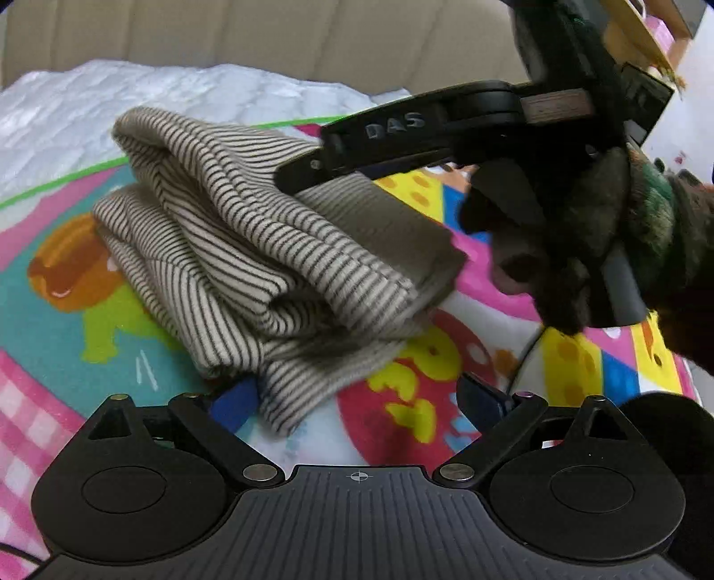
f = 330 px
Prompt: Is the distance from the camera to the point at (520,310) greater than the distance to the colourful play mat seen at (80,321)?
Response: yes

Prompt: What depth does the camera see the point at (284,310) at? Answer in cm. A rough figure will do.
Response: The range from the camera to the point at (284,310) is 13 cm.

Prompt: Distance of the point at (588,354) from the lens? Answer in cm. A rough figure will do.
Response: The z-distance from the camera to the point at (588,354) is 26 cm.

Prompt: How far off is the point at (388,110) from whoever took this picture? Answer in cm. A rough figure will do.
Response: The point at (388,110) has a depth from the camera of 10 cm.

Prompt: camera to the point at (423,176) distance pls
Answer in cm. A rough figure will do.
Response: The point at (423,176) lies at roughly 37 cm from the camera.

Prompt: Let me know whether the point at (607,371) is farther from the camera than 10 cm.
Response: yes

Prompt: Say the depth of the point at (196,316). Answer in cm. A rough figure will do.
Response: The point at (196,316) sits 12 cm from the camera.

